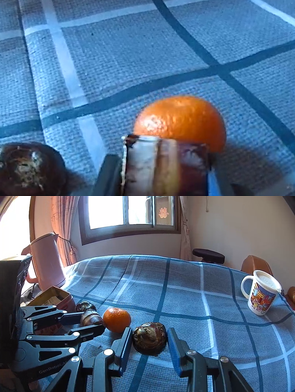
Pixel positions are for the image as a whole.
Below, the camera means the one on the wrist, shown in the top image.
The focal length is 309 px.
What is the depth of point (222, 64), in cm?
23.4
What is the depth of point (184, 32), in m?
0.270
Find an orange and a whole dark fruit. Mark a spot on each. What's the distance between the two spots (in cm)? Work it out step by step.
Orange: at (181, 119), depth ~ 14.9 cm
Whole dark fruit: at (25, 175), depth ~ 13.4 cm
Offset in the image plane ~ 7.9 cm
Depth offset = 14.9 - 13.4 = 1.5 cm
Distance = sqrt(offset in the image plane**2 + depth offset**2) = sqrt(7.9**2 + 1.5**2) = 8.0 cm
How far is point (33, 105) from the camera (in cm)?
20.4
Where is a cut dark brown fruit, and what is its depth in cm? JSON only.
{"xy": [163, 178], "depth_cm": 10.3}
